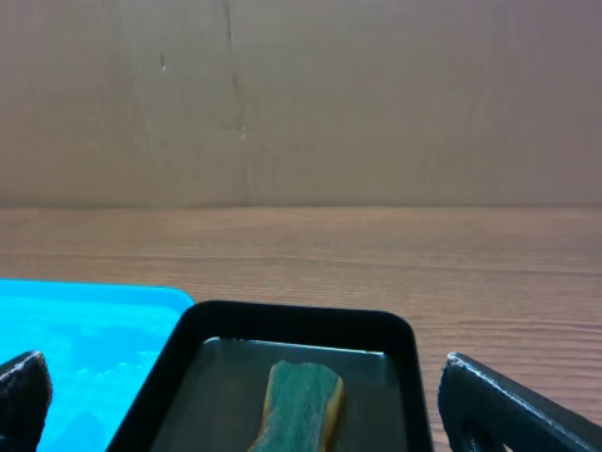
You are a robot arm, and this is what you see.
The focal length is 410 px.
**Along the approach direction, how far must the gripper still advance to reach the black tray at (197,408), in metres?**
Roughly 0.147 m

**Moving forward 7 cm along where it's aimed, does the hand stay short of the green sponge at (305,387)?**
Yes

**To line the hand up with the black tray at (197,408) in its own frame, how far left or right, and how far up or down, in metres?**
Left 0.034 m, then down 0.180 m

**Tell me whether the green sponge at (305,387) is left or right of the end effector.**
Right

